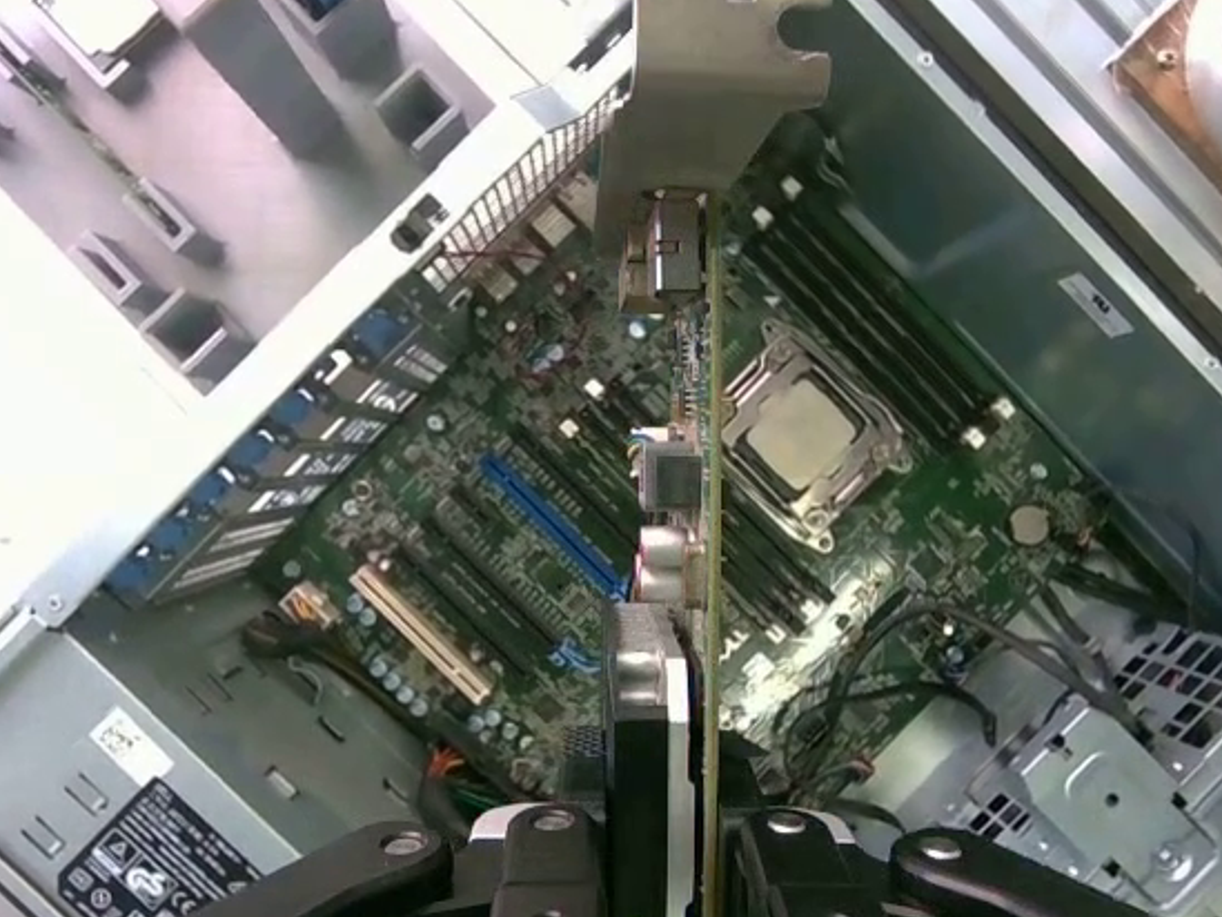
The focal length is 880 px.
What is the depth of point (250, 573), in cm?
42.6
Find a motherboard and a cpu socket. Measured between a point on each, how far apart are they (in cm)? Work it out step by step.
Motherboard: at (468, 553), depth ≈ 42.8 cm
Cpu socket: at (809, 439), depth ≈ 42.7 cm
Offset across the image ≈ 17.5 cm
Depth offset = 42.8 - 42.7 = 0.1 cm
Total distance = sqrt(offset across the image^2 + depth offset^2) = sqrt(17.5^2 + 0.1^2) = 17.5 cm
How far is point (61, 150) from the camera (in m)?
0.428
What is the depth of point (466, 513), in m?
0.429
